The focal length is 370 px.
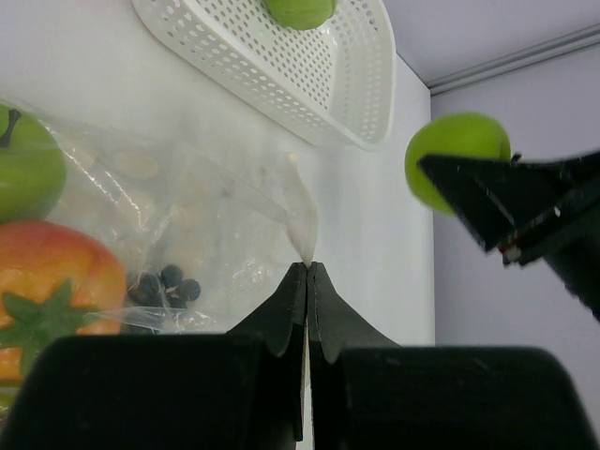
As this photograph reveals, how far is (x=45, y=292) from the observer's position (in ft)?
0.629

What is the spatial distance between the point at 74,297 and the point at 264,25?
0.374 meters

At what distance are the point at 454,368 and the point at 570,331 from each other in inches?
30.83

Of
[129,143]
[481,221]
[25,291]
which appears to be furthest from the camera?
[129,143]

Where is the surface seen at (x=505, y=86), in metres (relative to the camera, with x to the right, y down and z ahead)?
(0.435, -0.301, 0.785)

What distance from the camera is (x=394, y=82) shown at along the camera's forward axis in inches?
19.90

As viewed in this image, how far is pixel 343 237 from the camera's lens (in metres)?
0.533

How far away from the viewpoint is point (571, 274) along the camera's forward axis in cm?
24.2

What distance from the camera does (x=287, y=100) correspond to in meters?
0.370

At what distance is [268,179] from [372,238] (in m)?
0.239

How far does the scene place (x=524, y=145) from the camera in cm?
74.2

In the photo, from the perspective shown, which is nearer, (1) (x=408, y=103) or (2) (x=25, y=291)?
(2) (x=25, y=291)

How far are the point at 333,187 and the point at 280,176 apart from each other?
0.106 m

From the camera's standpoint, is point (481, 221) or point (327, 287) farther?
point (481, 221)

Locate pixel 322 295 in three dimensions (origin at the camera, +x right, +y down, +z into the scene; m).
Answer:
(0.005, 0.020, 0.105)

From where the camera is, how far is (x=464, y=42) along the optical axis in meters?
0.730

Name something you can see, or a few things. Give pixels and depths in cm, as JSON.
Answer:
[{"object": "red apple", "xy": [52, 280], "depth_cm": 19.5}, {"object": "bag", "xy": [217, 216], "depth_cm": 36.3}]

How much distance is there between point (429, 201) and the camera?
0.906ft
